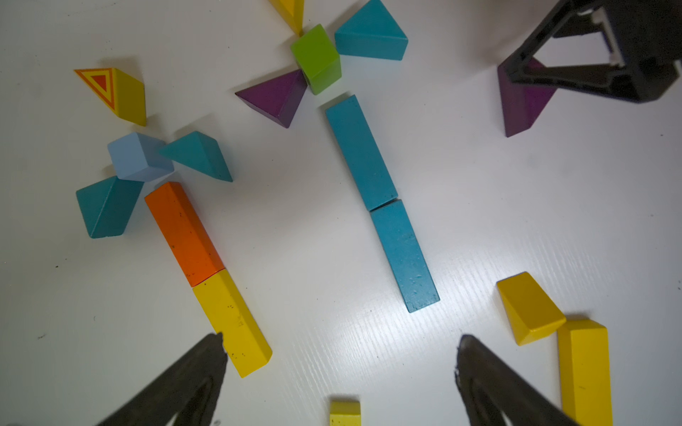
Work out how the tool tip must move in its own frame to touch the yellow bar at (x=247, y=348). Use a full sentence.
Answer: It's 8.5 cm to the left, 11.3 cm down and 7.9 cm forward.
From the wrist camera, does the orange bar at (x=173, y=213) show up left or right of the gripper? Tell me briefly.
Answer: Left, no doubt.
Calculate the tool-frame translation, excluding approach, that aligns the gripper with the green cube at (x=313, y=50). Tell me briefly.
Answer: Move 2.1 cm to the left and 11.0 cm up.
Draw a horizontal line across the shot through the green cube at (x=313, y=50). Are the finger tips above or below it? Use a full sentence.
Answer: The finger tips appear below the green cube at (x=313, y=50) in the shot.
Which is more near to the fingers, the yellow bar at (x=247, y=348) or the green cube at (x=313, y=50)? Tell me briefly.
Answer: Should be the yellow bar.
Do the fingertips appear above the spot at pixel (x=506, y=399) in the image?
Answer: Yes.
